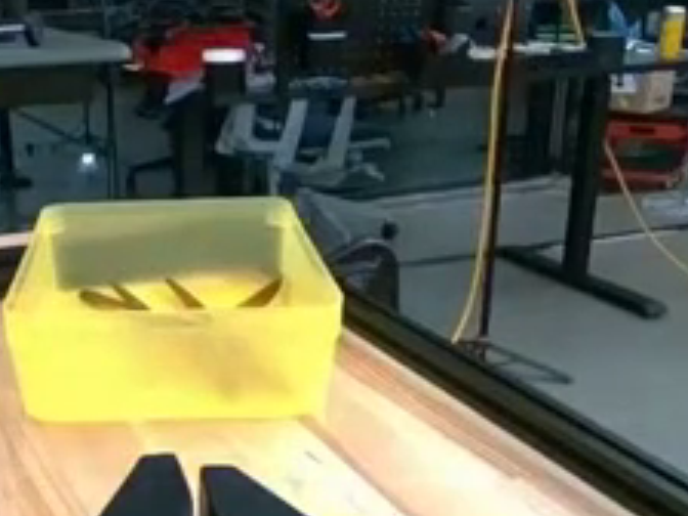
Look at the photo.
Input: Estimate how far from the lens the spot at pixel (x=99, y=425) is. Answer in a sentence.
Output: It's about 0.54 m away.
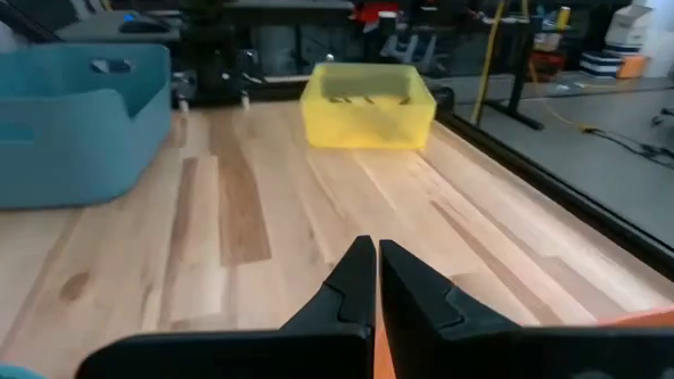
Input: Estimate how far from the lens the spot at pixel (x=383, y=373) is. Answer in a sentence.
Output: It's about 0.23 m away.
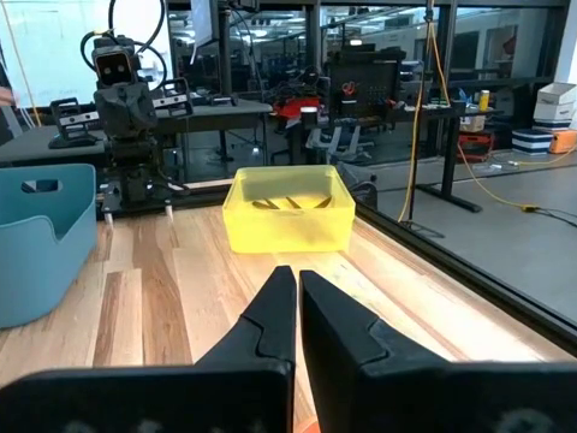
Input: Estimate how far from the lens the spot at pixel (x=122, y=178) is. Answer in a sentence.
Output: It's about 0.70 m away.
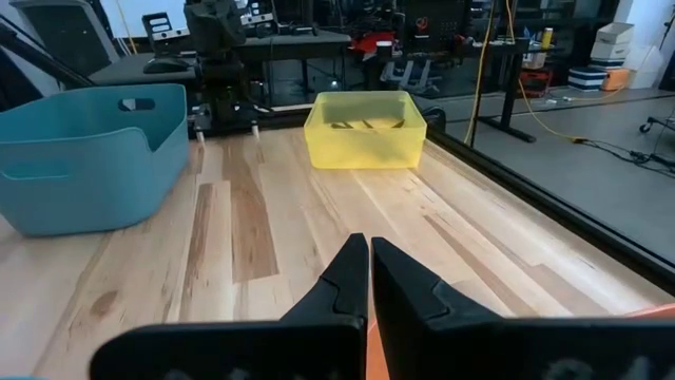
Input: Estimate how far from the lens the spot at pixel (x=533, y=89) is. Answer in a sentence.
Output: It's about 4.12 m away.
